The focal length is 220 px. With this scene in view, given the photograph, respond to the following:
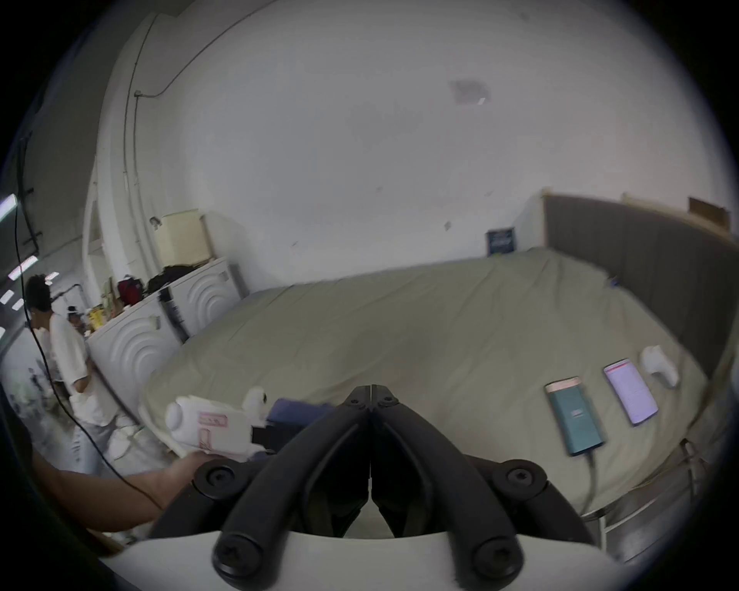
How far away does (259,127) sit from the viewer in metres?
1.07

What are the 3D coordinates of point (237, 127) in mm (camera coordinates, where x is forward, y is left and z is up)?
(1081, 967, 1232)

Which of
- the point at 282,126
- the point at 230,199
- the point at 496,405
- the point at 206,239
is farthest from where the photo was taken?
the point at 206,239

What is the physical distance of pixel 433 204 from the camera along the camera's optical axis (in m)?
1.11

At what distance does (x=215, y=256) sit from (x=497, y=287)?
2065mm

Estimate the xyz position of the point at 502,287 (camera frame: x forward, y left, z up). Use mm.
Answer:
(677, -468, 27)

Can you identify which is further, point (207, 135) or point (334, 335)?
point (207, 135)

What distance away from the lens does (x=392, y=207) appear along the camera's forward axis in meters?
1.17

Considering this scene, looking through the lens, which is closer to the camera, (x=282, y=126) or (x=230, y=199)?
(x=282, y=126)

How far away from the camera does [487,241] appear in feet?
3.67

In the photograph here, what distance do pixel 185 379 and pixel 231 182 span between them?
1393 mm

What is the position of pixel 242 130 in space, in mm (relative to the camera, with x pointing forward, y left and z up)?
(1090, 909, 1182)

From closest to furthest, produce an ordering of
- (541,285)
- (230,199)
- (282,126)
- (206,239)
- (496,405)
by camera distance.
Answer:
(496,405) → (541,285) → (282,126) → (230,199) → (206,239)

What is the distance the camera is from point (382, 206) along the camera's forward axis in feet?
3.85

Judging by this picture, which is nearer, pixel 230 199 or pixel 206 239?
pixel 230 199

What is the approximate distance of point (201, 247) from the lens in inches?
55.39

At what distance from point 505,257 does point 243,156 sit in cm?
178.9

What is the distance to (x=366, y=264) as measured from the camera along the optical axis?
4.397 feet

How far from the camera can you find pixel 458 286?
2.578ft

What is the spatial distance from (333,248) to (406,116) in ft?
3.00

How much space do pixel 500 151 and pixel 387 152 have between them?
635 mm

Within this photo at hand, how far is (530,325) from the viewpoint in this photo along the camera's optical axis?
469 millimetres

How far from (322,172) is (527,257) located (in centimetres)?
120.9
